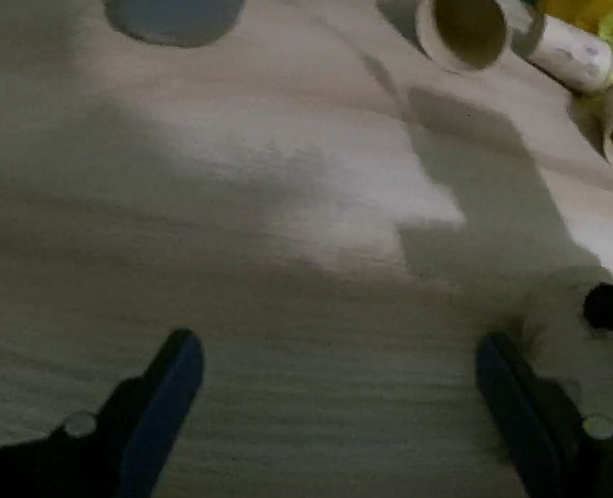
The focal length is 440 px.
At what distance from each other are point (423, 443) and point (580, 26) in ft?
1.683

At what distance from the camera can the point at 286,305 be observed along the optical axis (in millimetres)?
168

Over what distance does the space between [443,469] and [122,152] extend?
18.5 cm

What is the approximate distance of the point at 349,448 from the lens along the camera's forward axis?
5.87 inches

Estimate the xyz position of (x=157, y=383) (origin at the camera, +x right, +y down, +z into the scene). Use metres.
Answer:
(-0.032, 0.029, 0.088)

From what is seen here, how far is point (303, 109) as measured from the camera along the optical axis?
22.0 centimetres

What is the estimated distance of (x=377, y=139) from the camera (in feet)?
0.747

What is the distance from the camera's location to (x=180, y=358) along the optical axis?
9.8 centimetres

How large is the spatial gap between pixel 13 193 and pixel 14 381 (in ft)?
0.244

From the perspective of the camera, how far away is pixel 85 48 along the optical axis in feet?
0.629

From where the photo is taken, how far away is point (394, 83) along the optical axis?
25.9 cm

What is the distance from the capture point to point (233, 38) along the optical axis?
0.229 metres

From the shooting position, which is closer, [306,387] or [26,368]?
[26,368]

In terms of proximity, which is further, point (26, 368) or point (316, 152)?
point (316, 152)

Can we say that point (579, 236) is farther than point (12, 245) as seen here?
Yes

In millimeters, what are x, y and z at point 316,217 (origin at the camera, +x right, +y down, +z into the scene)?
(4, -14, 191)

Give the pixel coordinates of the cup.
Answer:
[575,336]

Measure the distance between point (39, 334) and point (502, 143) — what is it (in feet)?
0.920
